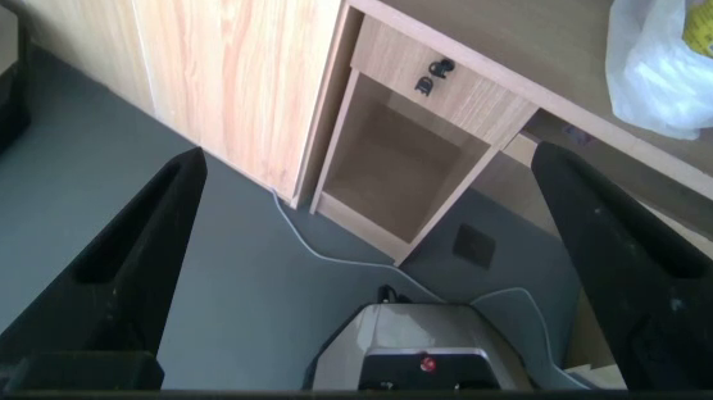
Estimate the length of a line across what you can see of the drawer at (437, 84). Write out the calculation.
Real size ≈ 27.0 cm
Edge pixels: (358, 41), (521, 129)
Size in the image = √((521 - 358)² + (129 - 41)²) = 185 px
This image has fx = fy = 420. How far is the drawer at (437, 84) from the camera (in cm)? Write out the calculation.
Distance = focal length · real size / size in the image = 420 · 27.0 / 185 = 61.3 cm
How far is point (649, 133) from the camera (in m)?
0.523
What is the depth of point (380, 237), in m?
1.007
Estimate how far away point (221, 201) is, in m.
1.055
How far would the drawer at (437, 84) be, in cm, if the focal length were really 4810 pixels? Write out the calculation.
Distance = focal length · real size / size in the image = 4810 · 27.0 / 185 = 702.0 cm
